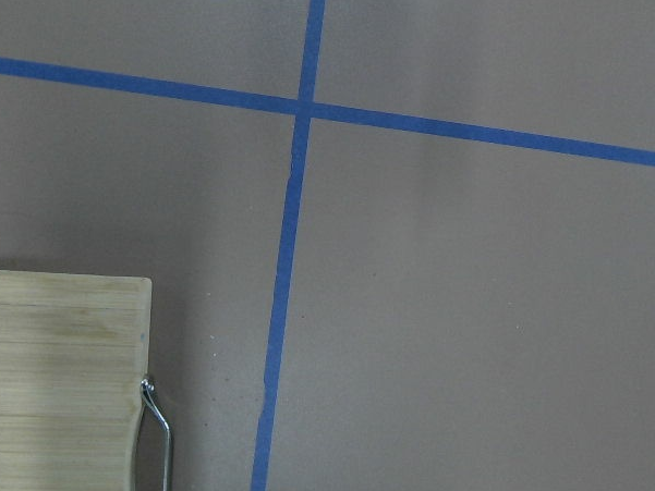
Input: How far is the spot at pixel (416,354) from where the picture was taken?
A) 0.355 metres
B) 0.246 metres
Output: A
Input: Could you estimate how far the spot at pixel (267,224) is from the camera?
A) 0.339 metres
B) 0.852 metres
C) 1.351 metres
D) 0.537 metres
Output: A
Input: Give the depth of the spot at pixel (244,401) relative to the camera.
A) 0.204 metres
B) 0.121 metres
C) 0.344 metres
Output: C
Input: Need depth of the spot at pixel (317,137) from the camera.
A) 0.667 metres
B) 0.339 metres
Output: B
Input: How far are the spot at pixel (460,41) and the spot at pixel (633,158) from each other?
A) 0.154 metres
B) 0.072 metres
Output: A
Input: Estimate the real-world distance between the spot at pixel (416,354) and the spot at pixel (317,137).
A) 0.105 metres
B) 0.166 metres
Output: B
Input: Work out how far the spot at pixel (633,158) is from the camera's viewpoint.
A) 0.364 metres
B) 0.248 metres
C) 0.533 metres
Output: A
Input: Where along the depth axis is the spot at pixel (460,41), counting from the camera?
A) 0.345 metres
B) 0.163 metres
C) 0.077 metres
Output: A
